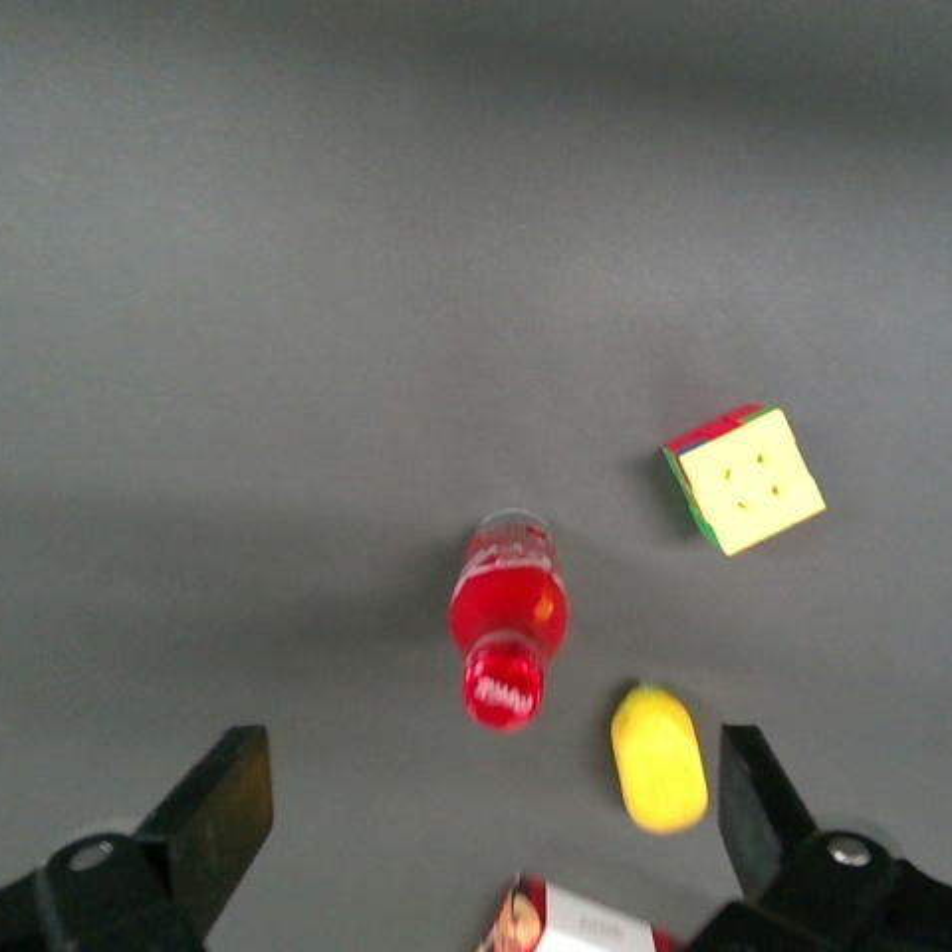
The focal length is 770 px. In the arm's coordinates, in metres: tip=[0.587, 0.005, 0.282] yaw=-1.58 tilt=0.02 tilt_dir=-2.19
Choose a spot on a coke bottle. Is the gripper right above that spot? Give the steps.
Coke bottle: at (510, 609)
Spot straight below the gripper: (507, 529)
Gap right in the image ≈ 0.002 m
Gap up in the image ≈ -0.015 m
Image right, in the arm's axes = (cos(yaw), sin(yaw)) = (cos(-1.58), sin(-1.58)) = (-0.009, -1.000)
Image up, in the arm's axes = (-sin(yaw), cos(yaw)) = (1.000, -0.009)
Move = gap right · image right + gap up · image up = 0.002 · (-0.009, -1.000) + (-0.015) · (1.000, -0.009) = (-0.015, -0.002) m
Goal = tip + move = (0.587, 0.005) + (-0.015, -0.002) = (0.572, 0.003) m
Distance to move = √((-0.015)² + (-0.002)²) = 0.015 m
Lined up (within 0.02 m)? 0.015 < 0.02, so yes
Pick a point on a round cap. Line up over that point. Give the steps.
Round cap: at (500, 669)
Spot straight below the gripper: (507, 529)
Gap right in the image ≈ -0.001 m
Gap up in the image ≈ -0.024 m
Image right, in the arm's axes = (cos(yaw), sin(yaw)) = (cos(-1.58), sin(-1.58)) = (-0.009, -1.000)
Image up, in the arm's axes = (-sin(yaw), cos(yaw)) = (1.000, -0.009)
Move = gap right · image right + gap up · image up = -0.001 · (-0.009, -1.000) + (-0.024) · (1.000, -0.009) = (-0.024, 0.001) m
Goal = tip + move = (0.587, 0.005) + (-0.024, 0.001) = (0.563, 0.006) m
Distance to move = √((-0.024)² + 0.001²) = 0.024 m
Lined up to begin with (within 0.02 m)? 0.024 ≥ 0.02, so no
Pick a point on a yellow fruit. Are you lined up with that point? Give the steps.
Yellow fruit: at (651, 732)
Spot straight below the gripper: (507, 529)
Gap right in the image ≈ 0.068 m
Gap up in the image ≈ -0.107 m
Image right, in the arm's axes = (cos(yaw), sin(yaw)) = (cos(-1.58), sin(-1.58)) = (-0.009, -1.000)
Image up, in the arm's axes = (-sin(yaw), cos(yaw)) = (1.000, -0.009)
Move = gap right · image right + gap up · image up = 0.068 · (-0.009, -1.000) + (-0.107) · (1.000, -0.009) = (-0.108, -0.067) m
Goal = tip + move = (0.587, 0.005) + (-0.108, -0.067) = (0.479, -0.062) m
Distance to move = √((-0.108)² + (-0.067)²) = 0.127 m
Lined up (within 0.02 m)? 0.127 ≥ 0.02, so no
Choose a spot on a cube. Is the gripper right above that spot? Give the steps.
Cube: at (738, 467)
Spot straight below the gripper: (507, 529)
Gap right in the image ≈ 0.111 m
Gap up in the image ≈ 0.025 m
Image right, in the arm's axes = (cos(yaw), sin(yaw)) = (cos(-1.58), sin(-1.58)) = (-0.009, -1.000)
Image up, in the arm's axes = (-sin(yaw), cos(yaw)) = (1.000, -0.009)
Move = gap right · image right + gap up · image up = 0.111 · (-0.009, -1.000) + 0.025 · (1.000, -0.009) = (0.024, -0.111) m
Goal = tip + move = (0.587, 0.005) + (0.024, -0.111) = (0.611, -0.106) m
Distance to move = √(0.024² + (-0.111)²) = 0.114 m
Lined up (within 0.02 m)? 0.114 ≥ 0.02, so no
